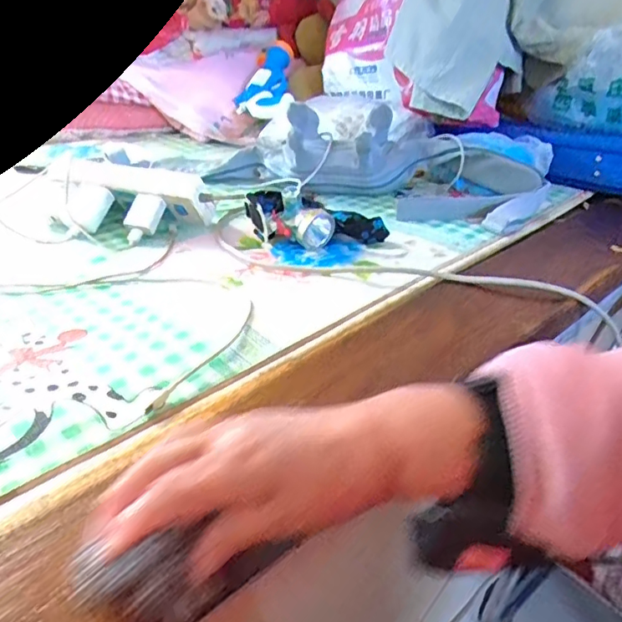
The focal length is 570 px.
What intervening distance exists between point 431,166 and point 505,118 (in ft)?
0.753

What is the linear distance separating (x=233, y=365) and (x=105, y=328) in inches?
5.42

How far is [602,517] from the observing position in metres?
0.275

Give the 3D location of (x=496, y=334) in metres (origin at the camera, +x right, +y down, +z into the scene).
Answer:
(0.170, 0.022, 0.521)

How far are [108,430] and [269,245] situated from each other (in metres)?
0.355

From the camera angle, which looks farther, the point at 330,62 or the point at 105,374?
the point at 330,62

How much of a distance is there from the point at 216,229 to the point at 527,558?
56.5cm

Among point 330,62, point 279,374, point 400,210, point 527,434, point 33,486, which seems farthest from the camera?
point 330,62

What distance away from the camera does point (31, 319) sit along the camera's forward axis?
1.762ft

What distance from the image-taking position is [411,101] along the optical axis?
0.994 metres

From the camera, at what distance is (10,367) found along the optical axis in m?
0.466

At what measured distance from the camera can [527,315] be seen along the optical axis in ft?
1.962

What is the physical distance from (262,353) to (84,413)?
15.2cm

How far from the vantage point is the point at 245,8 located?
1240 millimetres

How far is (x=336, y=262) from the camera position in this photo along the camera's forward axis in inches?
25.23

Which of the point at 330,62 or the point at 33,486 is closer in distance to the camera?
the point at 33,486

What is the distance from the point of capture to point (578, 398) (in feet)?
0.919

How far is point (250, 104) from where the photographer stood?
3.634 feet

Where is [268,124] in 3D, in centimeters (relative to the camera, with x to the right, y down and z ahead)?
(-8.3, -36.6, 110.8)

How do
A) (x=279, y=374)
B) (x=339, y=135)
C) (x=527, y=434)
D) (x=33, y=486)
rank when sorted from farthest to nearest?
(x=339, y=135) > (x=279, y=374) > (x=33, y=486) > (x=527, y=434)

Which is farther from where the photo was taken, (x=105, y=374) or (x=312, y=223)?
(x=312, y=223)

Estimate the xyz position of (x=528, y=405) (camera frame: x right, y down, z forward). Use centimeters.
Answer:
(11.0, 4.8, 28.6)

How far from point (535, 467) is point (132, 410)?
0.281 metres
